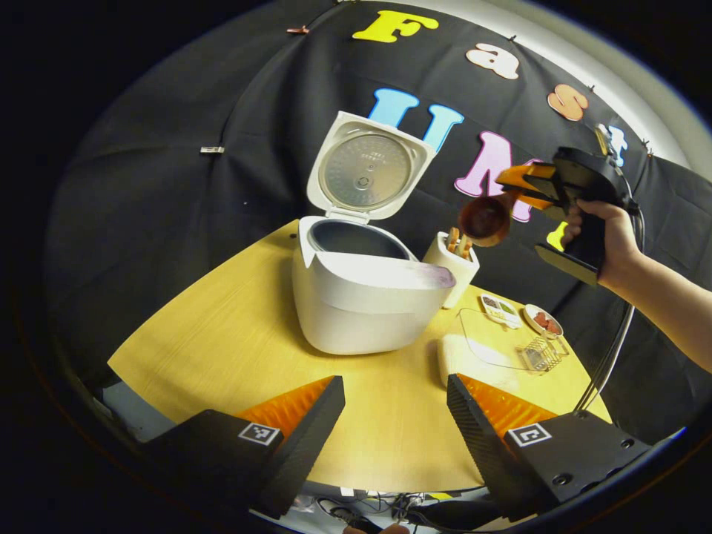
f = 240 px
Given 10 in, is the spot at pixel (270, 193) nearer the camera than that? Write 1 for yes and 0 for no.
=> 0
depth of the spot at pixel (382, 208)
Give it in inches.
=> About 21.5 in.
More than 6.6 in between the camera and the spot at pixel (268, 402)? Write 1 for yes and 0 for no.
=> 0
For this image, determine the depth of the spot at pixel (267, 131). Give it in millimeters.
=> 697 mm, roughly.
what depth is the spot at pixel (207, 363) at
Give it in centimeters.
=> Somewhere near 27.2 cm.
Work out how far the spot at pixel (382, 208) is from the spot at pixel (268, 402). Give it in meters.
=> They're about 0.512 m apart.
